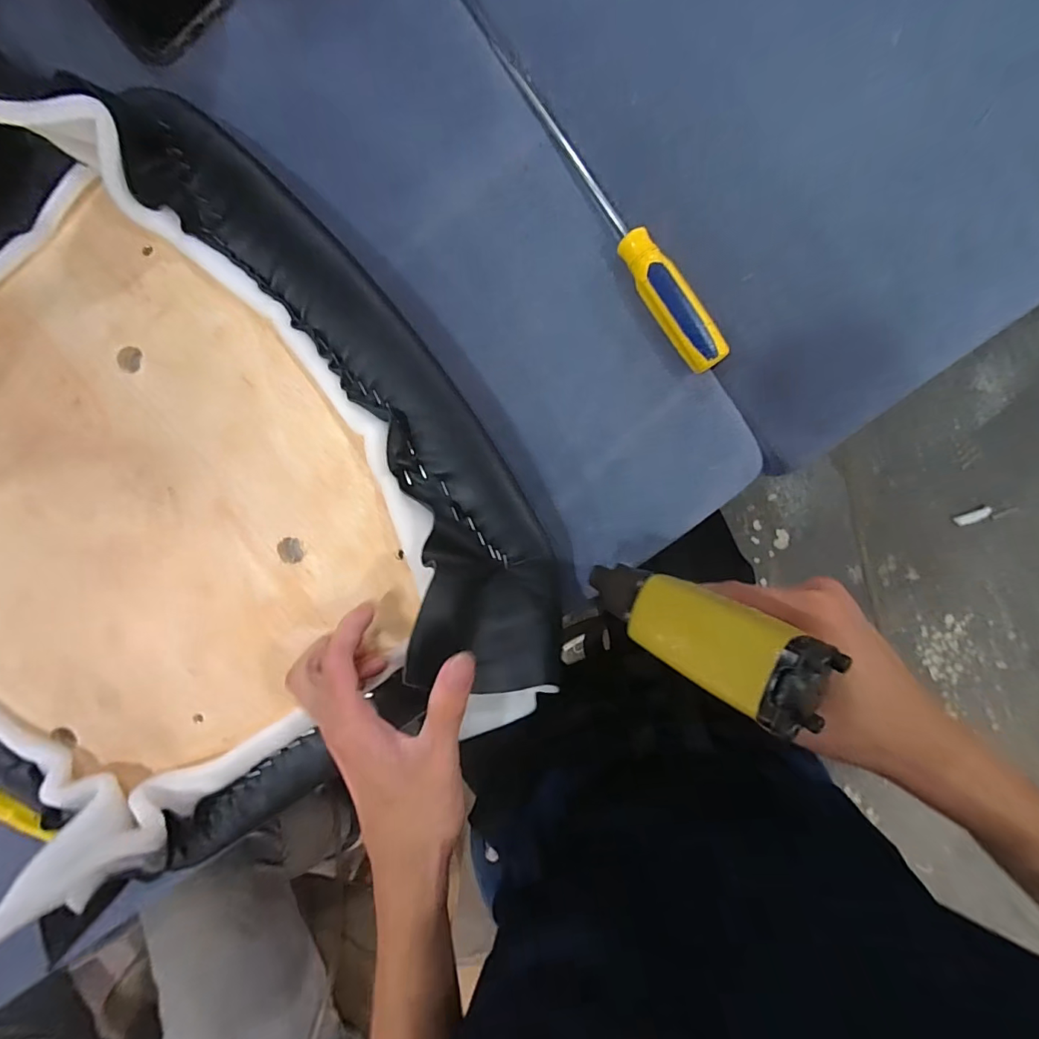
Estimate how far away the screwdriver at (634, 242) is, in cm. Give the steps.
Opposite edges: (496, 47), (717, 366)
Real span across the line of sight ~ 28.3 cm
Span in pixels = sqrt((717 - 496)**2 + (366 - 47)**2) = 388 px
Focal length ~ 480 px
Distance = focal length * real span / span in pixels = 480 * 28.3 / 388 = 35.0 cm
